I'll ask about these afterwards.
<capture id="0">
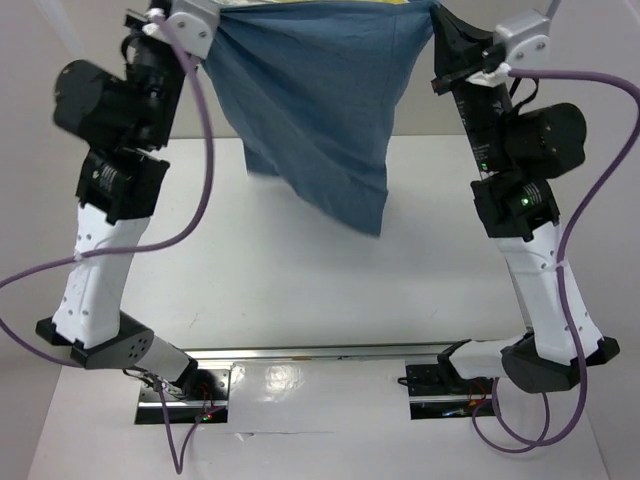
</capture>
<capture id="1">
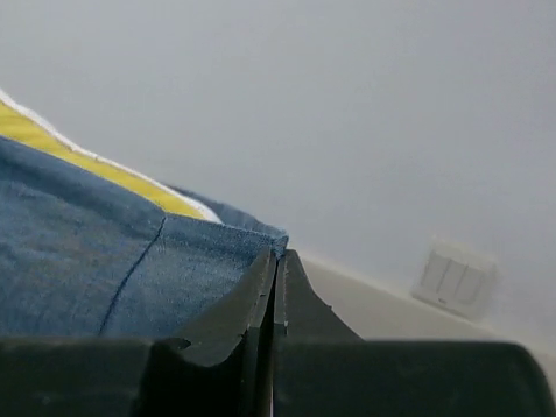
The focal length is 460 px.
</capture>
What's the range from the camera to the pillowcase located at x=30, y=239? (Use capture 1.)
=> About 6.8 inches
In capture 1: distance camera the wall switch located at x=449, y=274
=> About 24.2 inches
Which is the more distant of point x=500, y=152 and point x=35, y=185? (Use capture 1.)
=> Point x=500, y=152
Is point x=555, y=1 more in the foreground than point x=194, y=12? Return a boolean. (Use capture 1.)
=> True
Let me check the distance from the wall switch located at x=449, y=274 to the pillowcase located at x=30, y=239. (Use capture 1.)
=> About 21.8 inches
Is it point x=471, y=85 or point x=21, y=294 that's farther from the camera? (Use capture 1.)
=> Point x=471, y=85
